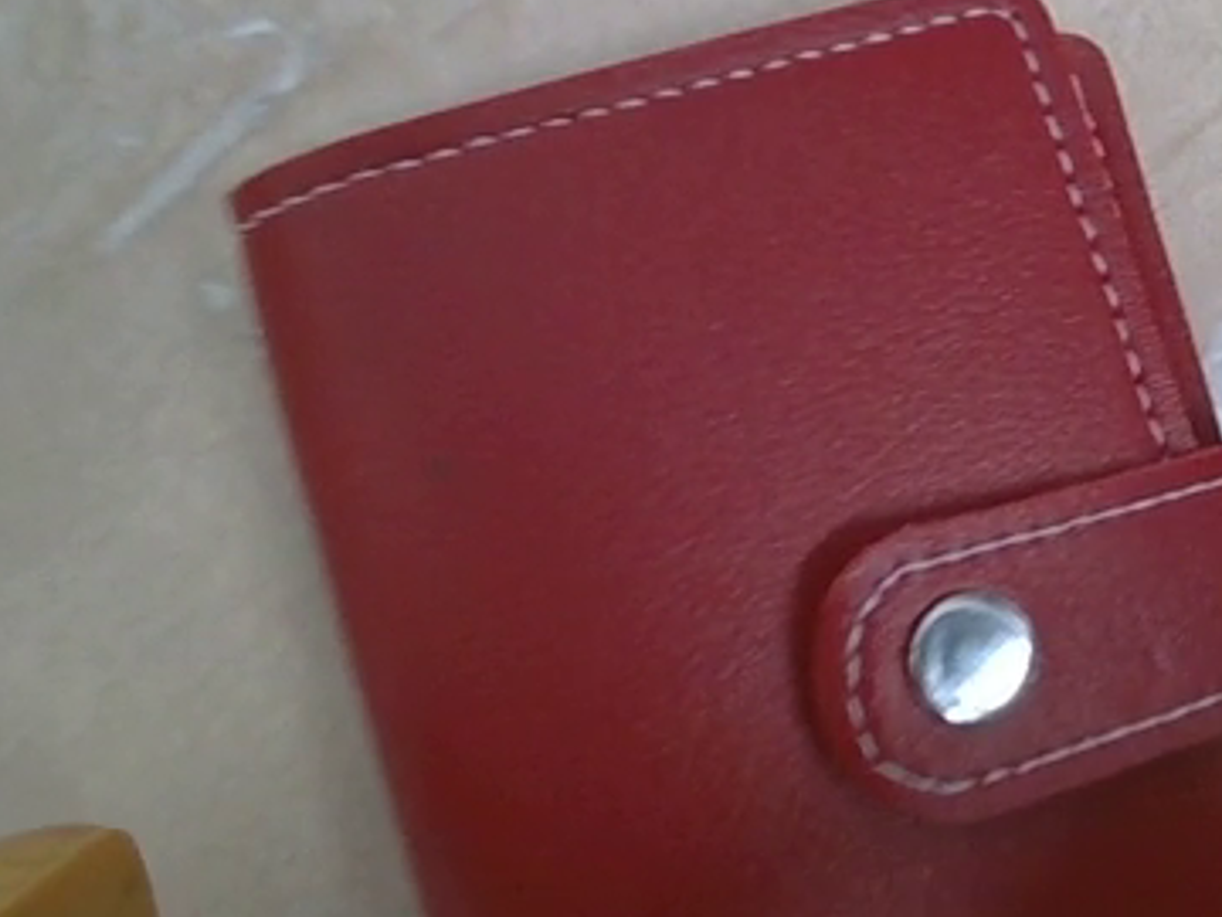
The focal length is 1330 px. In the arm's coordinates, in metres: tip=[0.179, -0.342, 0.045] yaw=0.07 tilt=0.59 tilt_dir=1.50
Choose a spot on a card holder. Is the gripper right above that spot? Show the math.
Card holder: at (734, 565)
Where the gripper would land: (784, 841)
Error right in the image ≈ -0.005 m
Error up in the image ≈ 0.021 m
Image right, in the arm's axes = (cos(yaw), sin(yaw)) = (cos(0.07), sin(0.07)) = (0.998, 0.070)
Image up, in the arm's axes = (-sin(yaw), cos(yaw)) = (-0.070, 0.998)
Move = error right × image right + error up × image up = -0.005 × (0.998, 0.070) + 0.021 × (-0.070, 0.998) = (-0.006, 0.021) m
Goal = tip + move = (0.179, -0.342) + (-0.006, 0.021) = (0.173, -0.321) m
Distance to move = √((-0.006)² + 0.021²) = 0.022 m
Lined up (within 0.02 m)? 0.022 ≥ 0.02, so no
